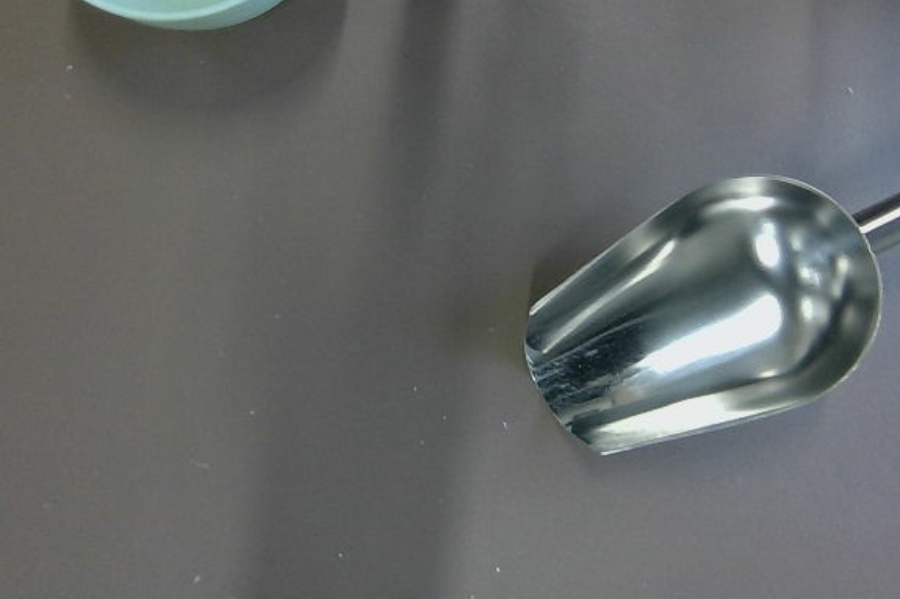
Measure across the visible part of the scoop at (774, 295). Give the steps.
Real span ~ 9.4 cm
Endpoints: (742, 176), (803, 403)
Span in the image = sqrt((803 - 742)**2 + (403 - 176)**2) = 235 px
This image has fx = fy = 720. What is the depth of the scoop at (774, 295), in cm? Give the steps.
Depth = focal length * real span / span in the image = 720 * 9.4 / 235 = 28.8 cm
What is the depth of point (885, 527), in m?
0.318
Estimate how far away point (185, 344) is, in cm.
33.3
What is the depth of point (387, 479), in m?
0.324
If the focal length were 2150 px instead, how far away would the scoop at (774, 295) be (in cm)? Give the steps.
Depth = focal length * real span / span in the image = 2150 * 9.4 / 235 = 86.0 cm
